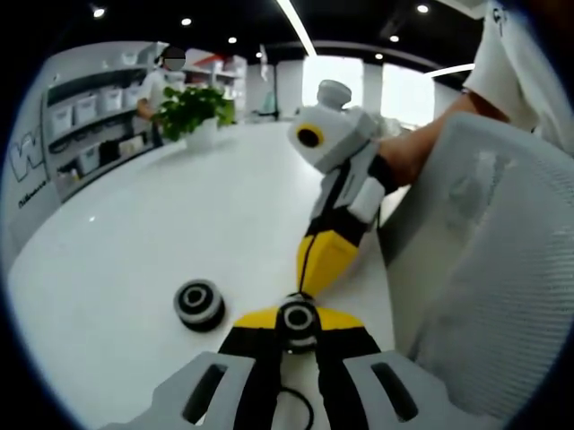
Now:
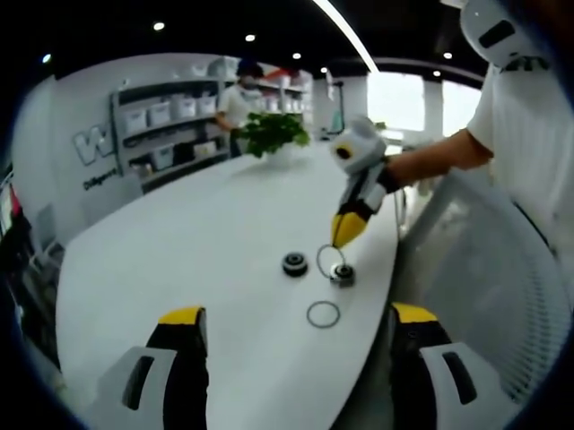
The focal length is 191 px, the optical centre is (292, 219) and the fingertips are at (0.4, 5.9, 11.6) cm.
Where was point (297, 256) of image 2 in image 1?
[200, 290]
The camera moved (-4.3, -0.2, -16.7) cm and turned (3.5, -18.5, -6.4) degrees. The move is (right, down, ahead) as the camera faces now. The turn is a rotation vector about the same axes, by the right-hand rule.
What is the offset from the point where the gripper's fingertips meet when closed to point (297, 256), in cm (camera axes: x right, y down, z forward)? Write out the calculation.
Match in image 1: (200, 290)
Lens distortion: too large to triangulate
Depth: about 31.3 cm
Right of the camera = (x - centre x) * depth / focal length = (297 - 292) * 31.3 / 191 = 0.8 cm
Down from the camera = (y - centre y) * depth / focal length = (256 - 219) * 31.3 / 191 = 6.1 cm
Offset = (right, down, depth) - fingertips = (0.8, 6.1, 31.3) - (0.4, 5.9, 11.6) = (0.4, 0.2, 19.7) cm
Is that point where the fingertips would close? no
